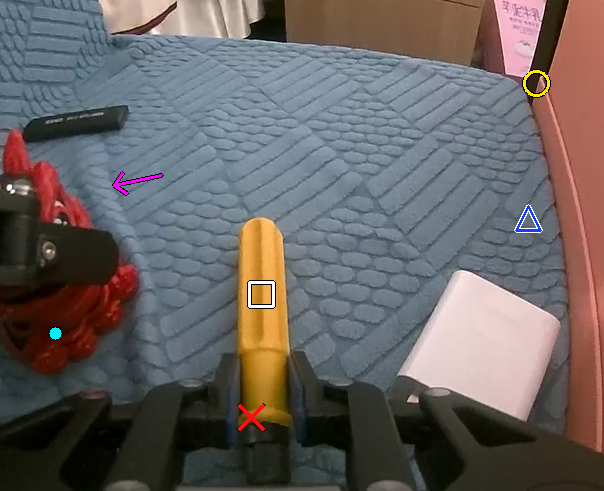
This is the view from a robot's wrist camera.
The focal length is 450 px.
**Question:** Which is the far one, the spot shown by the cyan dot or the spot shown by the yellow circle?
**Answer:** the spot shown by the yellow circle

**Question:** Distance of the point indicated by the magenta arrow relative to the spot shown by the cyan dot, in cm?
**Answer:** approx. 11.3 centimetres

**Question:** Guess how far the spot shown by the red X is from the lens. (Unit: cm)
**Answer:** approx. 11.9 centimetres

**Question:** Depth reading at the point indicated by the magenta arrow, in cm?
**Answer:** approx. 24.7 centimetres

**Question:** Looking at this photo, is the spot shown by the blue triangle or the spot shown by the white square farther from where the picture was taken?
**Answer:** the spot shown by the blue triangle

